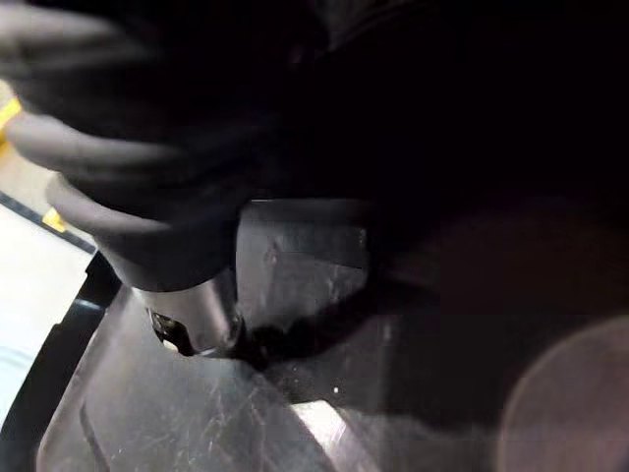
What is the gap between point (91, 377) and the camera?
16.1 centimetres

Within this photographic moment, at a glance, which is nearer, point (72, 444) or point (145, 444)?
point (145, 444)

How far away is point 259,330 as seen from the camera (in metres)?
0.103

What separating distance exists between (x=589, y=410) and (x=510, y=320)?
19 millimetres

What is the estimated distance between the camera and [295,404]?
0.273 feet

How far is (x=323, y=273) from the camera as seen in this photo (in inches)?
3.80

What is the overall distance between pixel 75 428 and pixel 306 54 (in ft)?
0.642

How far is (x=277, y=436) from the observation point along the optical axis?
0.082 meters

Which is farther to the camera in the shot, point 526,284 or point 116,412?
point 116,412

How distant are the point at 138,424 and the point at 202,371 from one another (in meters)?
0.041

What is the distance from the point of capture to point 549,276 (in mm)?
63

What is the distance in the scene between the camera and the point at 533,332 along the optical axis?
6.0 cm

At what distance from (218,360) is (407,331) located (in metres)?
0.068

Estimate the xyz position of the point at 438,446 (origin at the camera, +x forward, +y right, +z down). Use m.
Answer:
(0.061, 0.027, 0.041)

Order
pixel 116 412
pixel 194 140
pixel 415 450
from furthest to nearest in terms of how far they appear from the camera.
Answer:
pixel 116 412, pixel 415 450, pixel 194 140

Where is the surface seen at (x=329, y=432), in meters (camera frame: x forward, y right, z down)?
(0.075, 0.006, 0.046)

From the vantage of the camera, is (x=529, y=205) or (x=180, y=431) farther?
(x=180, y=431)

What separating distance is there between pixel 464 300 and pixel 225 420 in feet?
0.261

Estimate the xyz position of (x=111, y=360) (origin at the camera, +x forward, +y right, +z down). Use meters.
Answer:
(0.155, -0.101, 0.059)

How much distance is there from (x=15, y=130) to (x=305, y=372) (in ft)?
0.259

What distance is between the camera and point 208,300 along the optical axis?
0.217ft

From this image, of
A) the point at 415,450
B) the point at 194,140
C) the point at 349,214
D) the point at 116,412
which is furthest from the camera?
the point at 116,412

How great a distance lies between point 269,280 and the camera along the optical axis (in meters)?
0.109
